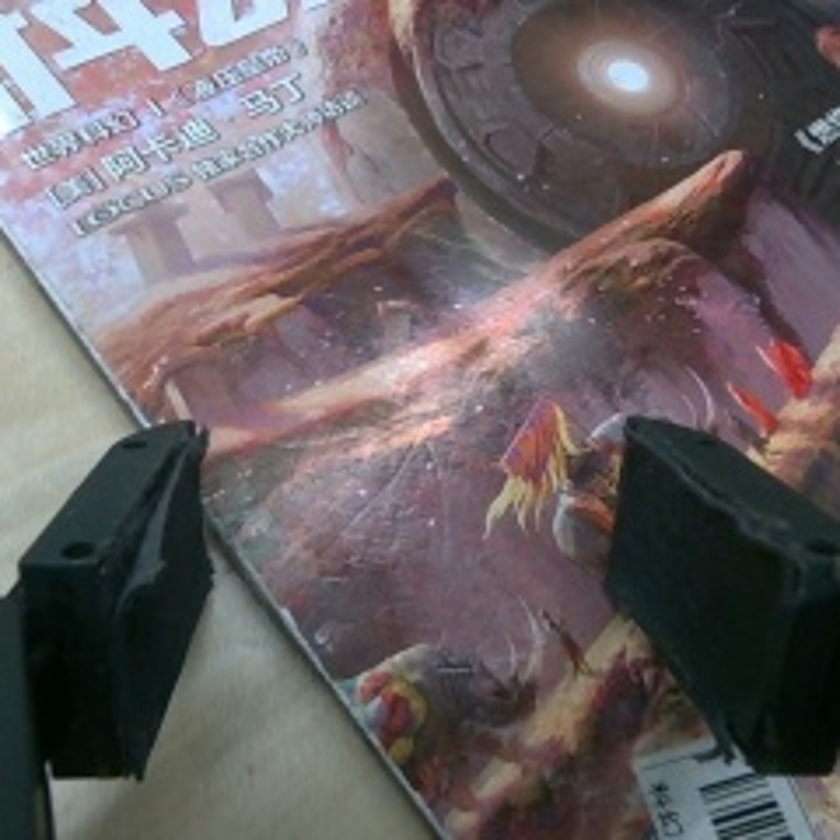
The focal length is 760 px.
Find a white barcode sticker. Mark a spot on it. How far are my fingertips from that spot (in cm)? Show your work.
Where the fingertips would meet: at (419, 464), depth: about 11.2 cm
White barcode sticker: at (712, 803), depth: about 9.9 cm
Ahead = object depth - fingertip depth = 9.9 - 11.2 = -1.3 cm
Right of the fingertips: about 3.7 cm
Down from the fingertips: about 4.4 cm
Total distance = sqrt(ahead^2 + right^2 + down^2) = sqrt((-1.3)^2 + 3.7^2 + 4.4^2) = 5.9 cm
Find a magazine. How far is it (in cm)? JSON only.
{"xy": [418, 236], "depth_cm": 13.7}
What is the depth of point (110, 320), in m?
0.125
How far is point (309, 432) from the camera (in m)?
0.118
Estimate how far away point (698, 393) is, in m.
0.115
